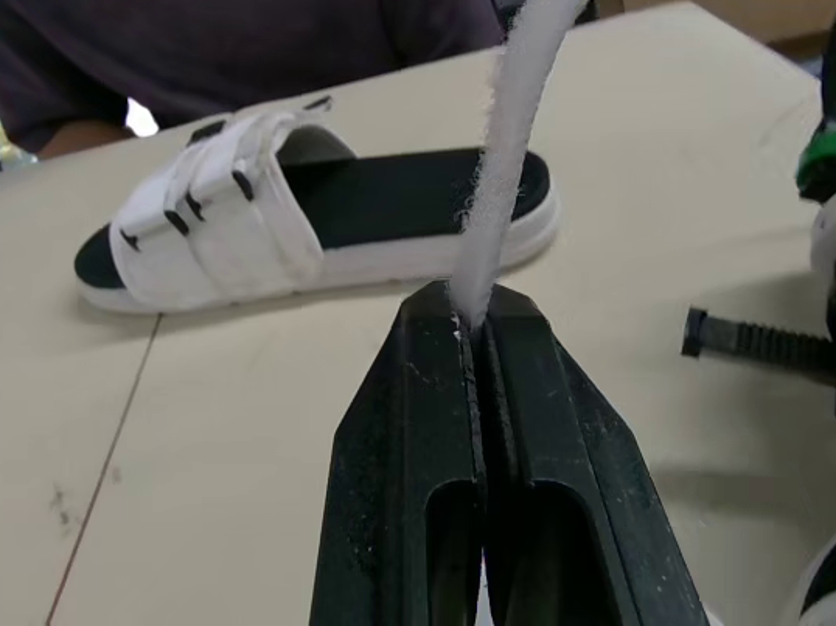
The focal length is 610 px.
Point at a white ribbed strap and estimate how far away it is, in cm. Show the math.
Position in the image: (216, 230)
Edge pixels: (220, 134), (248, 300)
Span in pixels = √((248 − 220)² + (300 − 134)²) = 168 px
Physical span ≈ 8.3 cm
Distance = focal length × physical span ÷ span in pixels = 610 × 8.3 ÷ 168 = 30.1 cm
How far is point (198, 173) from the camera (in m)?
0.287
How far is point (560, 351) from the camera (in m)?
0.074
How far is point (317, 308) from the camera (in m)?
0.302
